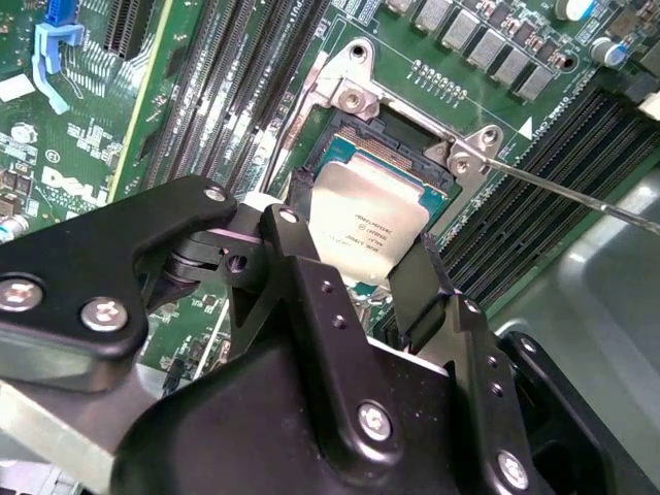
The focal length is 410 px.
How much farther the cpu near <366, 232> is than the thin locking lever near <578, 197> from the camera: four centimetres.
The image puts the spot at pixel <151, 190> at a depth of ten centimetres.
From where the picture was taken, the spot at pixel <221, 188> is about eleven centimetres away.
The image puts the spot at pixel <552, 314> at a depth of seventeen centimetres.
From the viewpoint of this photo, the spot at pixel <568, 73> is fourteen centimetres away.
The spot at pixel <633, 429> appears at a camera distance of thirteen centimetres.
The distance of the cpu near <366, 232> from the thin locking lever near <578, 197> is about seven centimetres.
